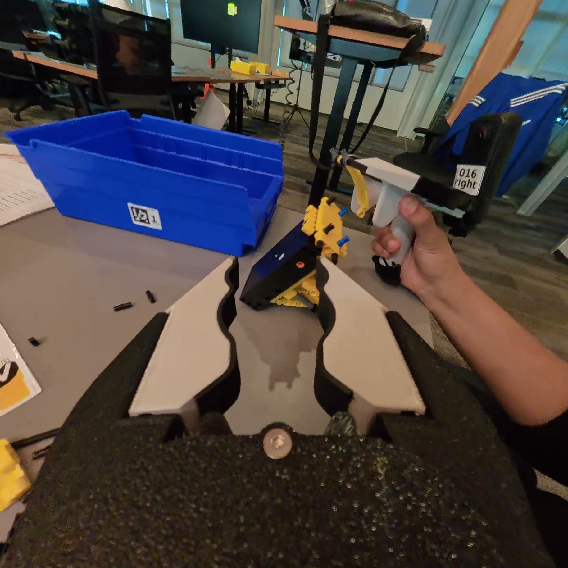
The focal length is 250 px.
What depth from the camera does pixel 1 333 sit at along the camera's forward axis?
208 millimetres

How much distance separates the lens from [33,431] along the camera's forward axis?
16.4 centimetres

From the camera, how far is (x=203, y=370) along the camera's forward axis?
71mm

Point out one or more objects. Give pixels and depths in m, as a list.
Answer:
- blue bin (161,179): 0.274 m
- panel (360,189): 0.278 m
- printed sheet (0,373): 0.186 m
- grey table (77,276): 0.268 m

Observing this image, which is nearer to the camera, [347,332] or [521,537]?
[521,537]

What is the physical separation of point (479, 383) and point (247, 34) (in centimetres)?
631.7

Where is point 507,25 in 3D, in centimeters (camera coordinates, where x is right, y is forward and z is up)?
(147.3, 169.0, 170.2)

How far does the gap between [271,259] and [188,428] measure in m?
0.195

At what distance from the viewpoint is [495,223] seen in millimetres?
2663

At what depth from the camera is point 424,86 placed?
4.982 m

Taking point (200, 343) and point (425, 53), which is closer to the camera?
point (200, 343)

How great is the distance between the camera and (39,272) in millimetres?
264

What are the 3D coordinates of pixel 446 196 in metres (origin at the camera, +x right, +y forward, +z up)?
(0.160, 0.252, 0.086)

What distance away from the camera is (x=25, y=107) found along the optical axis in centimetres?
268.6

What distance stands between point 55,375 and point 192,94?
9.316 feet

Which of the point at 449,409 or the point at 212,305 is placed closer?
the point at 449,409

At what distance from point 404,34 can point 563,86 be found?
3.704ft

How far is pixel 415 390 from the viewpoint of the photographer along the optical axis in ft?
0.221
